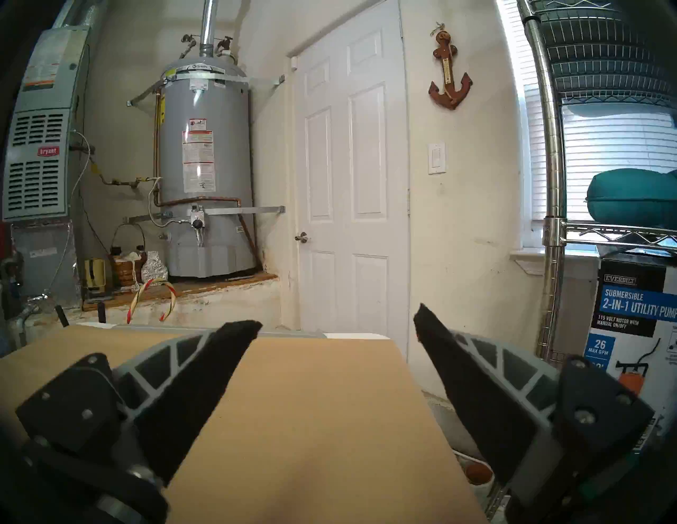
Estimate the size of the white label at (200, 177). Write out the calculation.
Real size ≈ 19.1 cm
Opposite edges: (183, 178), (214, 177)
Size in the image = √((214 - 183)² + (178 - 177)²) = 31 px
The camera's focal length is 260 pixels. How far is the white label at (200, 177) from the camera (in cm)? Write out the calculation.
Depth = focal length × real size / size in the image = 260 × 19.1 / 31 = 160.2 cm
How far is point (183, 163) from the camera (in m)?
1.483
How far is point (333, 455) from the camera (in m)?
0.200
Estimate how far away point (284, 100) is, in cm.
159.8
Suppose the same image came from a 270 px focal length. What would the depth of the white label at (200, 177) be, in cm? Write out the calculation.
Depth = focal length × real size / size in the image = 270 × 19.1 / 31 = 166.4 cm
